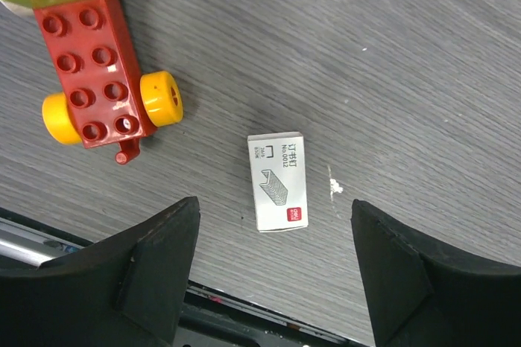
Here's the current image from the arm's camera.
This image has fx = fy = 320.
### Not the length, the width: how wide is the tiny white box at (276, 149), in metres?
Close to 0.030 m.

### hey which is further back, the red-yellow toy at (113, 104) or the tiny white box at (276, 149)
Probably the tiny white box.

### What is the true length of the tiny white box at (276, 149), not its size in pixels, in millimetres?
I'd guess 57 mm.

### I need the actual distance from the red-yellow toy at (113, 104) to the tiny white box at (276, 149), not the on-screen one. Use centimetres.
About 8.3 cm apart.

